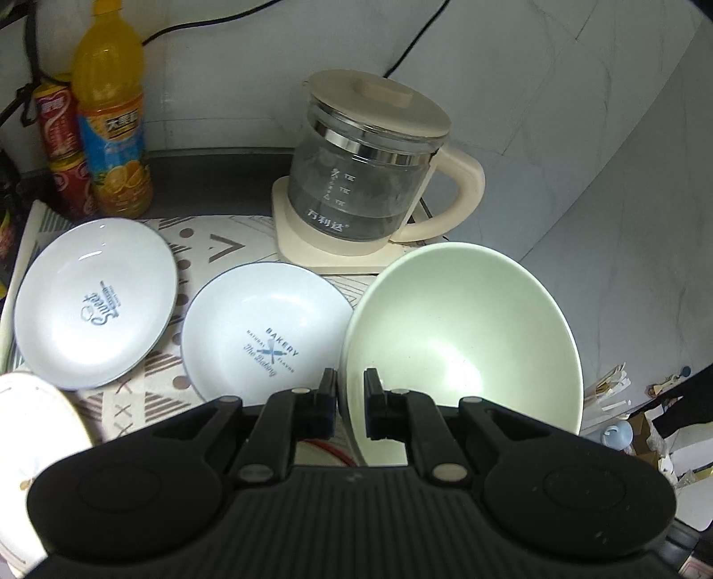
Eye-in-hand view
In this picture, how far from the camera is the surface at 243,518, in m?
About 0.045 metres
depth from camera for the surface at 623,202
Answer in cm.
About 61.6 centimetres
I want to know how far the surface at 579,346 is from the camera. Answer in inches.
About 31.1 inches
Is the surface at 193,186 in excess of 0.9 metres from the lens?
No
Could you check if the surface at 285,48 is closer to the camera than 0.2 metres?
No
